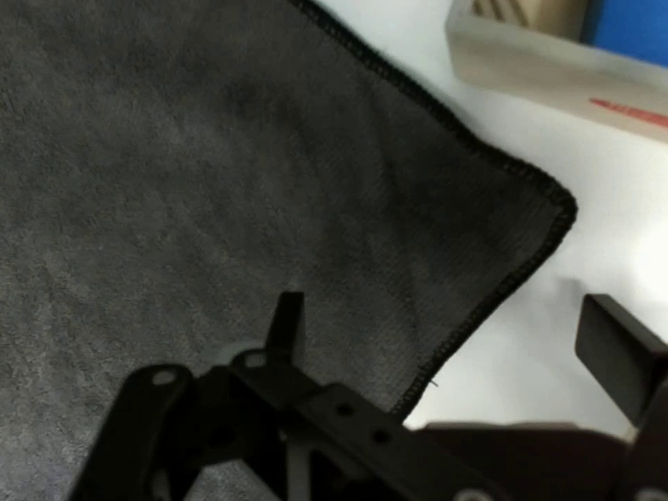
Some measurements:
Which of the towel located at <138, 209> and the spot at <568, 355> is at the greater distance from the camera?
Answer: the towel located at <138, 209>
Depth check: is the spot at <417, 451> in front of the spot at <370, 255> from the camera's point of view?
Answer: yep
whether the spot at <415, 359> is farther from the viewer than the spot at <657, 344>
Answer: yep
